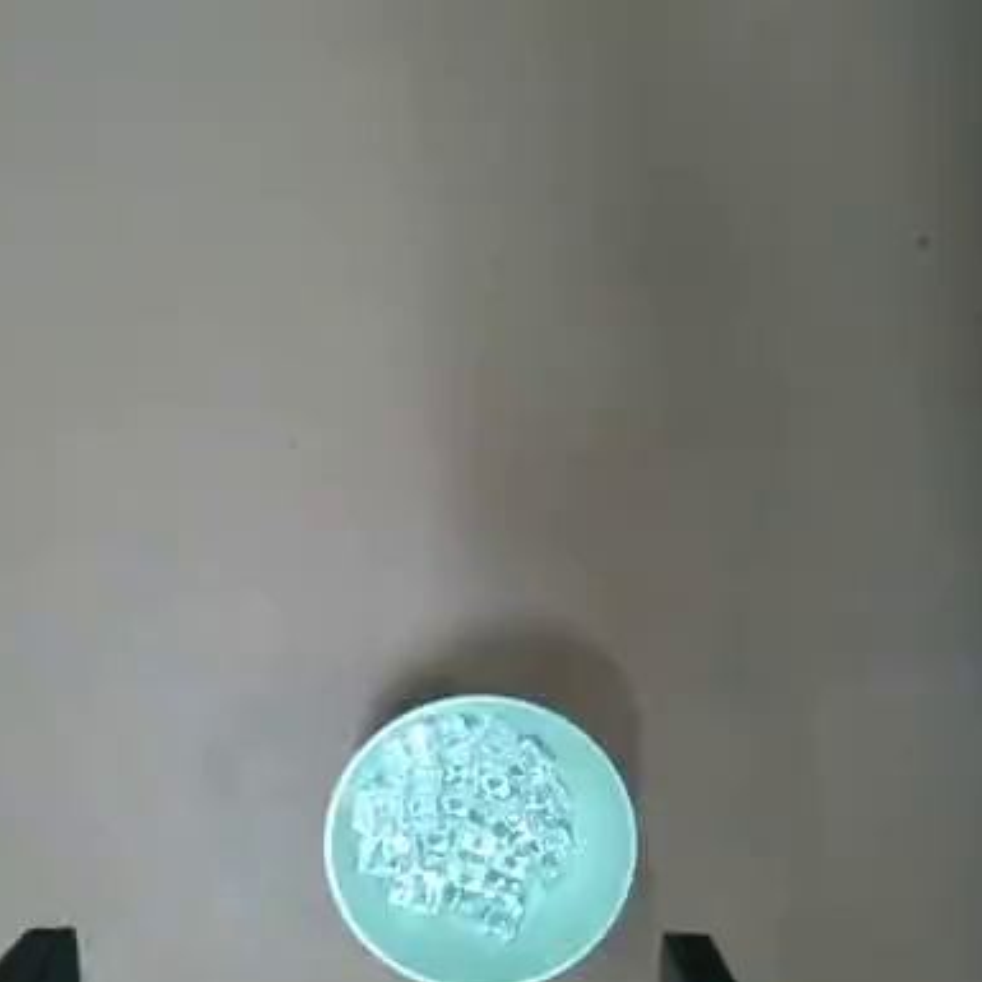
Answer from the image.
1. gap between jaw tips and the pale green bowl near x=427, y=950 in mm? Roughly is fine. Say it as you would aloud.
three hundred twelve millimetres
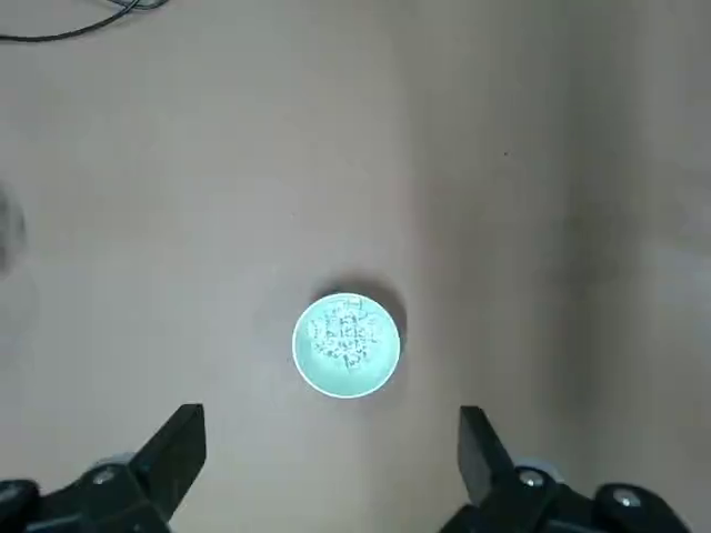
2. gap between jaw tips and the pale green bowl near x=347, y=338 in mm? Roughly is fine. Say it as you would aloud.
four hundred twenty-eight millimetres
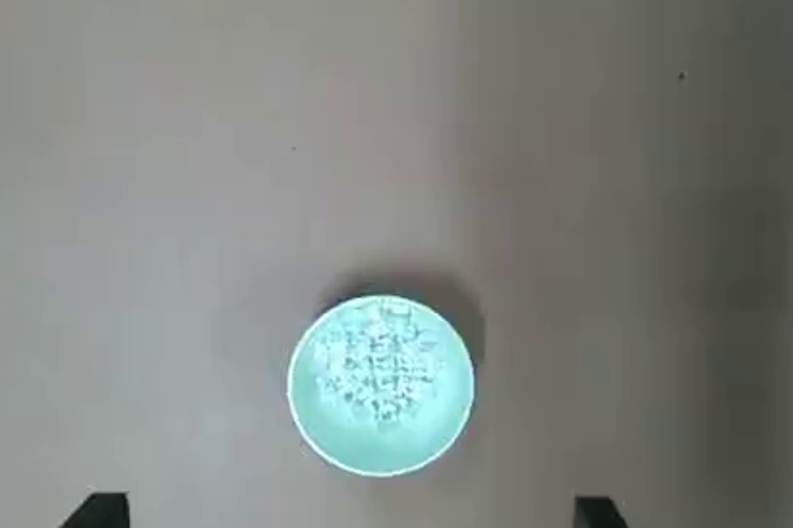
3. gap between jaw tips and the pale green bowl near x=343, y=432 in mm? Roughly is fine. Say it as you would aloud.
four hundred thirty-four millimetres
